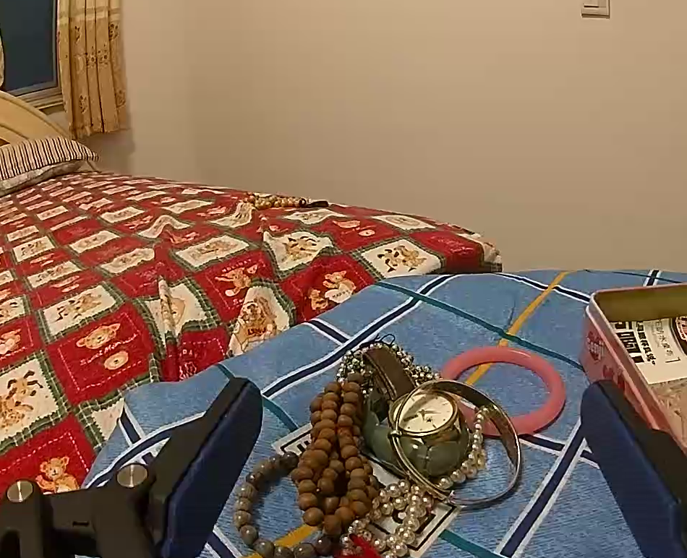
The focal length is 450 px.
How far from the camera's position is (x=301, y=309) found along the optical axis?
0.387m

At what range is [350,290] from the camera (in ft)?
1.369

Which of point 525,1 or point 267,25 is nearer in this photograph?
point 525,1

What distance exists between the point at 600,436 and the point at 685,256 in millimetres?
1346

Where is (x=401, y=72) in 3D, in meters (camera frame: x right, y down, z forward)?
(0.180, -0.704, 1.398)

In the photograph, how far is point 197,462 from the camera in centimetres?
8.2

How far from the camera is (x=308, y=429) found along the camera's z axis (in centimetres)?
23.7

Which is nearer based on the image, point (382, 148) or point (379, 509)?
point (379, 509)

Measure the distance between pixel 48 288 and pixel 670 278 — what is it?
2.204 ft

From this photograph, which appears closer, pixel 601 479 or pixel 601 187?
pixel 601 479

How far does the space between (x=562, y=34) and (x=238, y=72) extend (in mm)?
1428

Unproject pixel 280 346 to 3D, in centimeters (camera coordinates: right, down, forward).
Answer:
(-4.3, 4.5, 29.8)

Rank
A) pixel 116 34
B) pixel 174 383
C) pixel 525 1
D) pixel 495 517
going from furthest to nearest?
1. pixel 116 34
2. pixel 525 1
3. pixel 174 383
4. pixel 495 517

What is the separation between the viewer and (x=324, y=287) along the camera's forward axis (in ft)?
1.379

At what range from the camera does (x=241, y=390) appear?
0.106 m

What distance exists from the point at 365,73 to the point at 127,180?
0.895 m

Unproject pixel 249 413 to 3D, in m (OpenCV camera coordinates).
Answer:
(-0.024, 0.034, 0.107)

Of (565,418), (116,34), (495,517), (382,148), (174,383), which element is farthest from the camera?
(116,34)

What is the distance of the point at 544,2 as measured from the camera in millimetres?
1020

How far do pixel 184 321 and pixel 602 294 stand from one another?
1.046ft

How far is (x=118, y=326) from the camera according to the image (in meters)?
0.351

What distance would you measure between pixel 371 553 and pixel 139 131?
2.331m

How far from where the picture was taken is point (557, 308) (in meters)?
0.317
